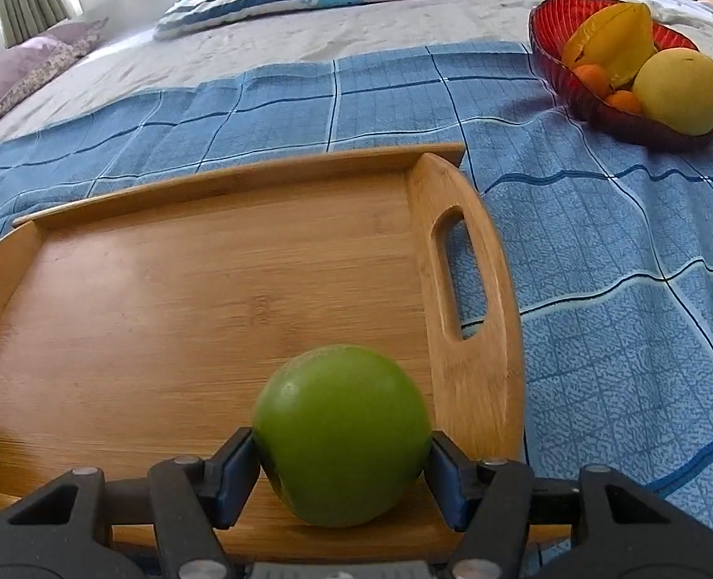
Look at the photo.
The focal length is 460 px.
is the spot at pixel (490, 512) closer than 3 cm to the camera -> nope
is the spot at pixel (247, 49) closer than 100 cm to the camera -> yep
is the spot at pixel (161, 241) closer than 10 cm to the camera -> nope
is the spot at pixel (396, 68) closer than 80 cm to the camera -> yep
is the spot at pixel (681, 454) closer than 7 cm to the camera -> nope
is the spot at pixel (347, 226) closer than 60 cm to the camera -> yep
